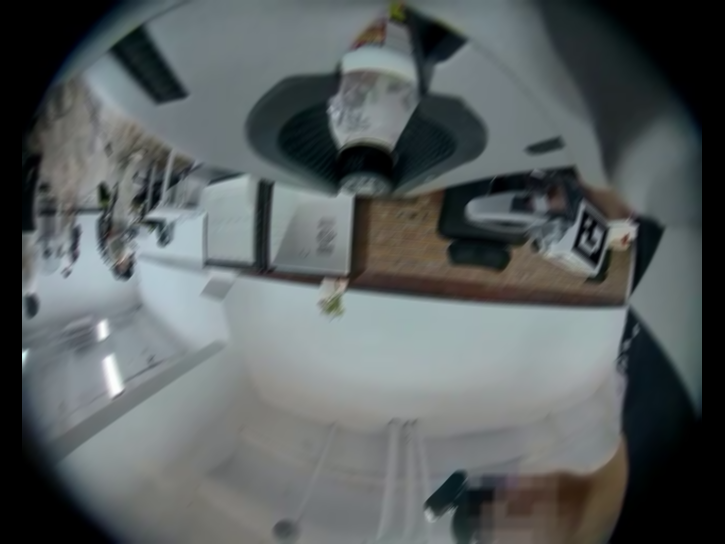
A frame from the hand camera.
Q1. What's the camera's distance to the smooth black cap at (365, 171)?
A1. 8.4 centimeters.

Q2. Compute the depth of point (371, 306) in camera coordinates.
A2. 116.2 centimeters.

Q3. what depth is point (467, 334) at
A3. 106.2 centimeters.

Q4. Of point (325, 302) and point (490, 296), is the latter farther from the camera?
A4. Yes.

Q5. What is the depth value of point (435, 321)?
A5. 109.6 centimeters.

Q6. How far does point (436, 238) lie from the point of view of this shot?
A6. 113.6 centimeters.

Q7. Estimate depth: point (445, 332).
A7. 109.2 centimeters.

